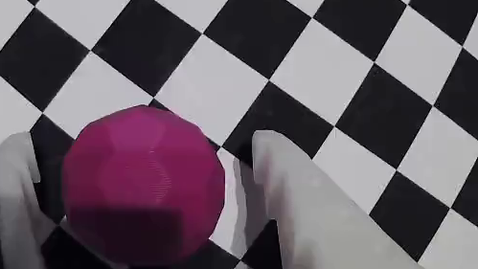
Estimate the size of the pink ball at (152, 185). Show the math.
Actual span ≈ 3.2 cm
Edges: (62, 185), (223, 185)
Apparent span = 223 − 62 = 161 px
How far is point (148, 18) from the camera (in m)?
0.132
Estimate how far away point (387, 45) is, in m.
0.132
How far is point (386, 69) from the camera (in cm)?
13.0
